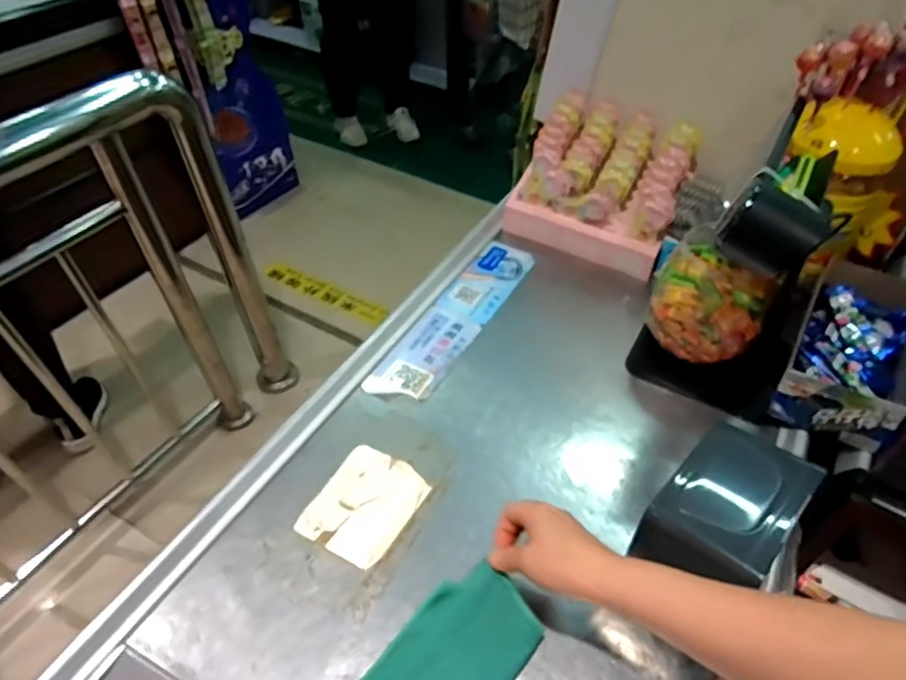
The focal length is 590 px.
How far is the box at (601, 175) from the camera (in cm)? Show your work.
Opposite edges: (530, 162), (675, 214)
Physical span ≈ 23.2 cm
Apparent span = √((675 - 530)² + (214 - 162)²) = 154 px
Depth = focal length · physical span / apparent span = 590 · 23.2 / 154 = 88.9 cm
